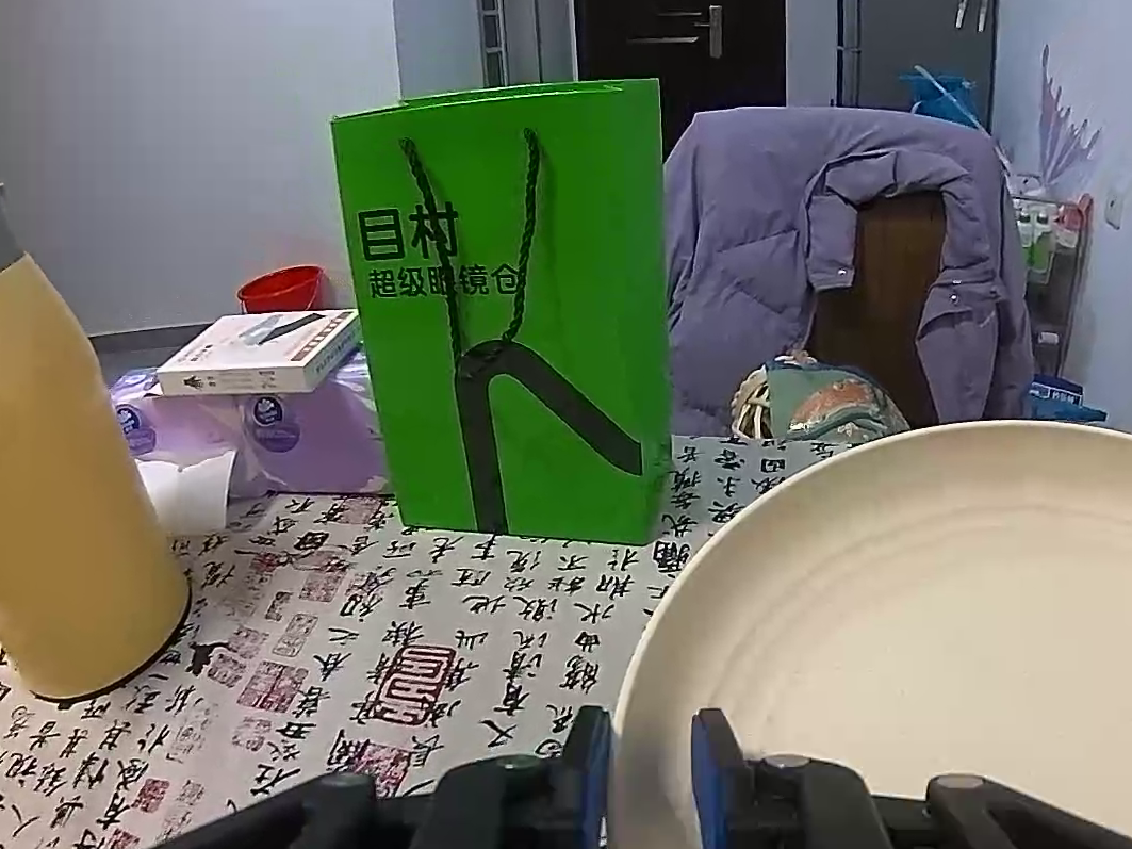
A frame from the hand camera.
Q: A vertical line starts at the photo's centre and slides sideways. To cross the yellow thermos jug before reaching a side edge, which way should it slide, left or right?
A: left
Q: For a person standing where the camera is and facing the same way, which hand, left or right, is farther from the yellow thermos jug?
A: right
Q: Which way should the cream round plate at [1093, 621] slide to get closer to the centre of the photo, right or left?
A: left
